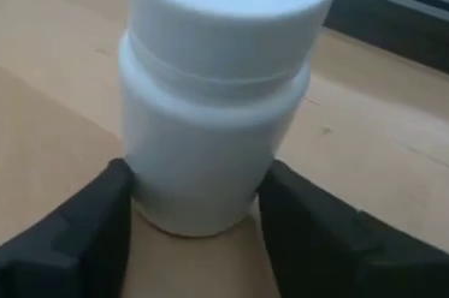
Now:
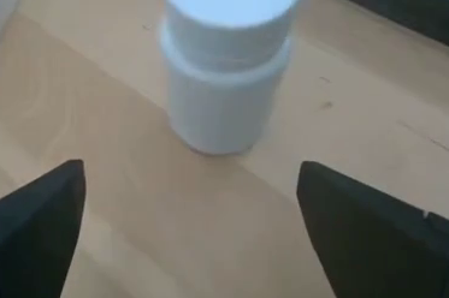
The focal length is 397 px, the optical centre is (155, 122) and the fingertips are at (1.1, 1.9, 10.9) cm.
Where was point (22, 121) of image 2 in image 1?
out of view
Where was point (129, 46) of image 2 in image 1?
[81, 71]
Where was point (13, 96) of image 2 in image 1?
out of view
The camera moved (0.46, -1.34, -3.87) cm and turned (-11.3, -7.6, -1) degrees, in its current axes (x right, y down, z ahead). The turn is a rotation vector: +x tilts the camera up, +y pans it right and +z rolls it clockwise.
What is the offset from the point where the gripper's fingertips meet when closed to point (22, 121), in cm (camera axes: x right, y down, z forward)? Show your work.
Match in image 1: out of view, so can't triangulate
Depth ≈ 16.9 cm
Right of the camera = (x − centre x) × depth ÷ focal length = (22 − 155) × 16.9 ÷ 397 = -5.7 cm
Down from the camera = (y − centre y) × depth ÷ focal length = (121 − 122) × 16.9 ÷ 397 = 0.0 cm
From the fingertips = (right, down, depth) − fingertips = (-5.7, 0.0, 16.9) − (1.1, 1.9, 10.9) = (-6.8, -1.9, 6.0) cm
Between the fingers? no
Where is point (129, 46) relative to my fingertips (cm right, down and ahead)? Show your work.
Match in image 1: (81, 71)
Lens distortion: small
With the camera's turn undone = (81, 71) rotated by (11.3, 7.6, 1) degrees = (134, -11)
Disparity in y = -11 − 46 = -57 px
Pixels from centre = -11 − 122 = -133 px
Depth = (focal length × move down − pixels from centre × move ahead) ÷ disparity = (397 × (-1.34) − (-133) × (-3.87)) ÷ (-57) = (-531.98 − 514.71) ÷ (-57) = -1046.69 ÷ (-57) = 18.4 cm
Right of the camera = (x − centre x) × depth ÷ focal length = (129 − 155) × 18.4 ÷ 397 = -1.2 cm
Down from the camera = (y − centre y) × depth ÷ focal length = (46 − 122) × 18.4 ÷ 397 = -3.5 cm
From the fingertips = (right, down, depth) − fingertips = (-1.2, -3.5, 18.4) − (1.1, 1.9, 10.9) = (-2.3, -5.4, 7.5) cm
Between the fingers? no
